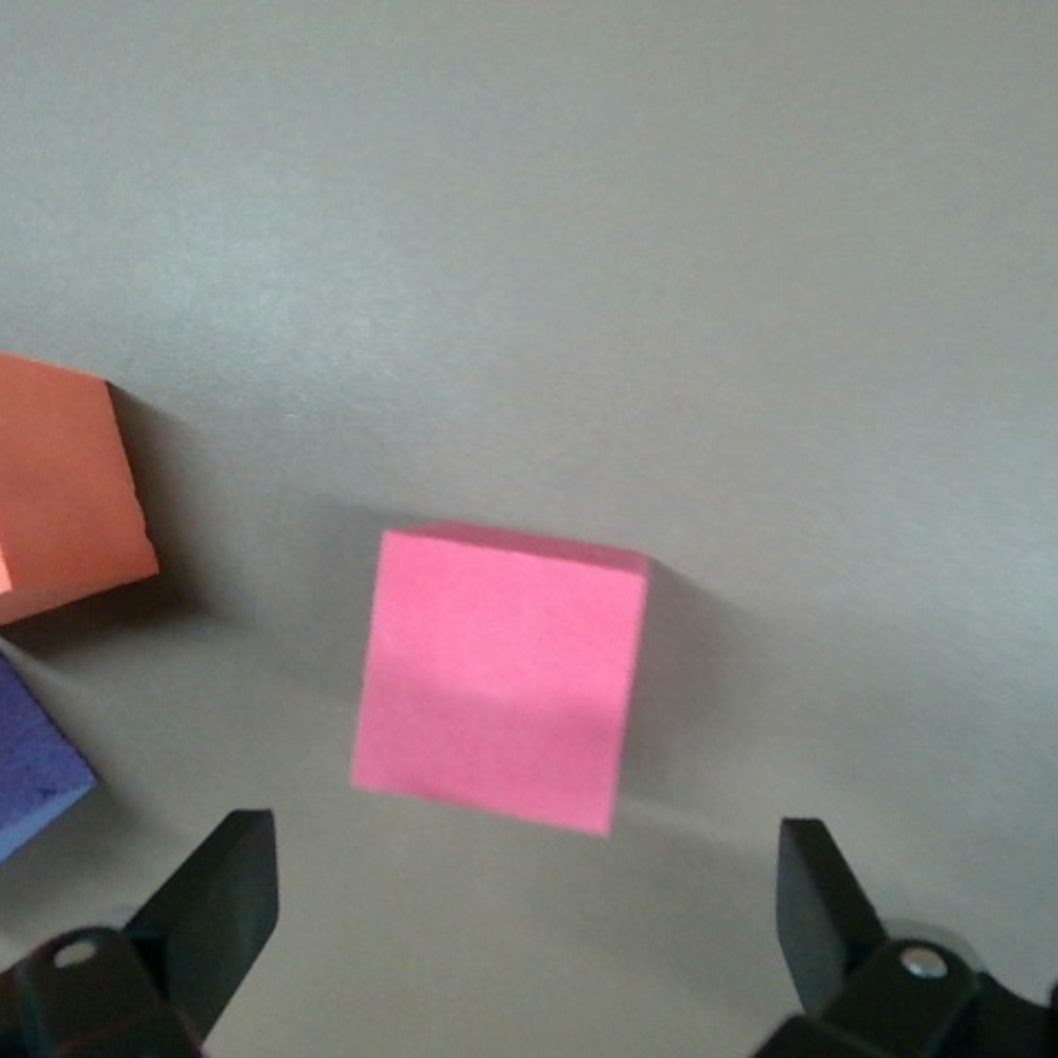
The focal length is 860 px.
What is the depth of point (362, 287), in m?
0.248
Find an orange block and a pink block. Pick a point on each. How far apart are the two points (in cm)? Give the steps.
Orange block: at (5, 508), depth ≈ 20.2 cm
Pink block: at (503, 633), depth ≈ 18.8 cm
Gap in the image plane ≈ 12.3 cm
Depth gap = 20.2 - 18.8 = 1.4 cm
Distance = √(gap in the image plane² + depth gap²) = √(12.3² + 1.4²) = 12.4 cm
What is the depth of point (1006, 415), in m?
0.237
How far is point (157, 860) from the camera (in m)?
0.260
